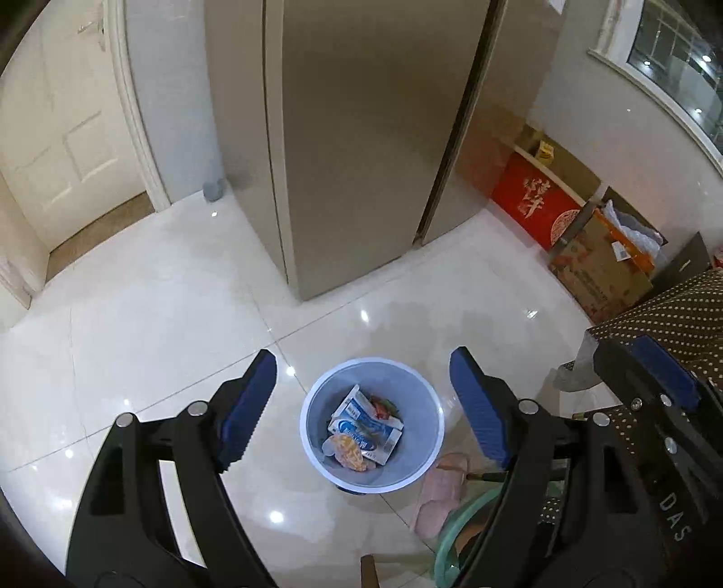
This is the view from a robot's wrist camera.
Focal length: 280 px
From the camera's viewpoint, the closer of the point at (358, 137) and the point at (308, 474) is the point at (358, 137).
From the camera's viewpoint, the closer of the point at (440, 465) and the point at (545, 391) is the point at (440, 465).
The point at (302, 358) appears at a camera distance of 704 mm.
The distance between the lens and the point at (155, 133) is 695 mm.
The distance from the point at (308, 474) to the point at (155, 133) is 1184 mm.
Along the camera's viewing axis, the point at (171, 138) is 759 mm out.
